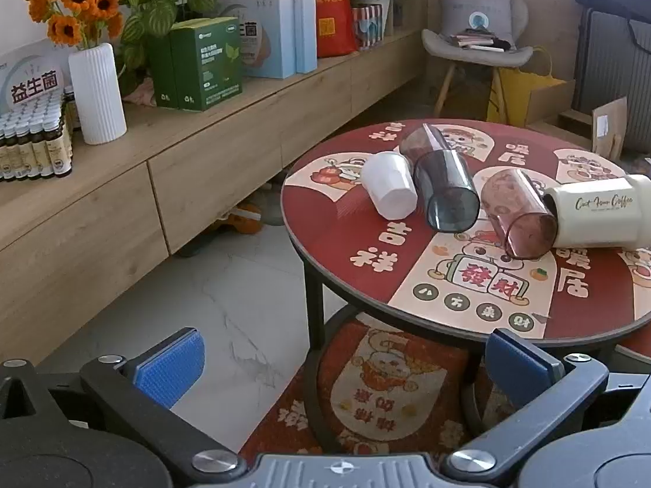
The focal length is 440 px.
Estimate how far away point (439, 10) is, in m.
1.767
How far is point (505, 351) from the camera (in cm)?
11.9
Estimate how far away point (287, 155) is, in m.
1.186
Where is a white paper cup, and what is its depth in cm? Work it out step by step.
Pixel: (387, 182)
Opposite edges: (378, 153), (400, 219)
Size in the image = sqrt((400 - 378)^2 + (219 - 153)^2) = 70 px
Real size: about 8.5 cm
Distance from the camera = focal length * real size / size in the image = 440 * 8.5 / 70 = 53.4 cm
